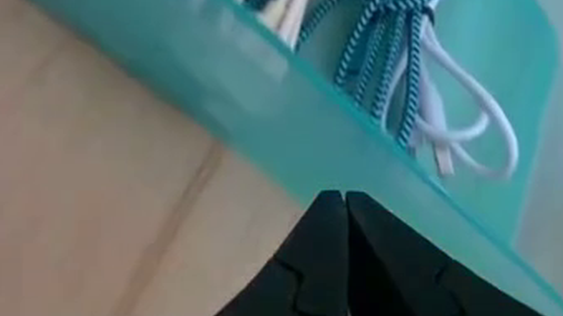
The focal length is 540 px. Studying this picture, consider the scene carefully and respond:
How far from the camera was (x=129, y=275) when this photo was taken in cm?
14.1

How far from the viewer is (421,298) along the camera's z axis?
0.216 feet

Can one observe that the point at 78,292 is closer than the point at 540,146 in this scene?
Yes

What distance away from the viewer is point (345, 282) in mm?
72

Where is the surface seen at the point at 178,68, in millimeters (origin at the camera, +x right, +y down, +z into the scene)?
(-26, -23, 134)

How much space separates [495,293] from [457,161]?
15.0cm

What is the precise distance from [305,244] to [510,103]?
20.1 centimetres

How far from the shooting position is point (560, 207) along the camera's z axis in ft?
0.82

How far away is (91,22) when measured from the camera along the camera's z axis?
12.6cm

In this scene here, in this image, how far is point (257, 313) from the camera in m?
0.06

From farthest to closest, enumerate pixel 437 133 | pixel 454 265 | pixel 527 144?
pixel 527 144
pixel 437 133
pixel 454 265

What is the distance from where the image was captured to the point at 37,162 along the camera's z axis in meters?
0.13

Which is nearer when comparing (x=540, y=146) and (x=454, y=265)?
(x=454, y=265)

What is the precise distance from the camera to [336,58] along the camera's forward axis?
0.18 metres

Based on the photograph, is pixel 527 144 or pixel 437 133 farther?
pixel 527 144

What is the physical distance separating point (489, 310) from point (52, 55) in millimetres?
111

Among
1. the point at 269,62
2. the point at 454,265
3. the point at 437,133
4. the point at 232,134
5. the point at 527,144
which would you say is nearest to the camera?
the point at 454,265

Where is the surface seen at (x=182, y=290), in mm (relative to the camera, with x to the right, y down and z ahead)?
(-27, 36, 150)

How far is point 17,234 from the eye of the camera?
12.4 centimetres

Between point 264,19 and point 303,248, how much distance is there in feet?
0.31

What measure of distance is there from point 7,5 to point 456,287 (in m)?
0.11

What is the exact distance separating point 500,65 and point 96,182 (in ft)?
0.63

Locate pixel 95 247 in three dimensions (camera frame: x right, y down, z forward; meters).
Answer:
(-0.046, 0.022, 0.135)
